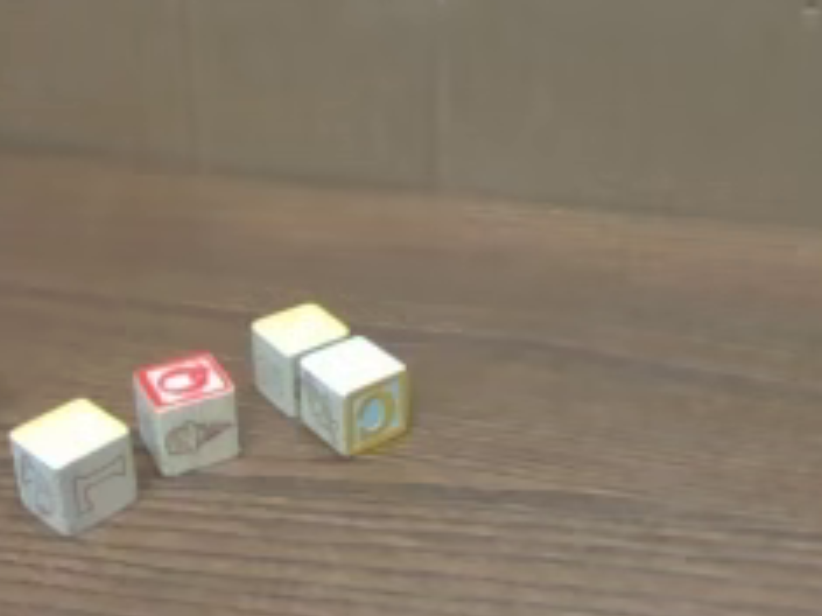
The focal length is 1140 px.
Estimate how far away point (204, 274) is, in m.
0.565
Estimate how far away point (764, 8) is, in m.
0.577
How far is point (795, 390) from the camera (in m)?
0.474
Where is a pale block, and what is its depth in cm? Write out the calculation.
Position in the image: (68, 442)
Edge pixels: (22, 493), (128, 440)
Apparent span = √((128 - 22)² + (493 - 440)²) = 119 px
Physical span ≈ 4.1 cm
Distance from the camera = focal length × physical span / apparent span = 1140 × 4.1 / 119 = 39.3 cm
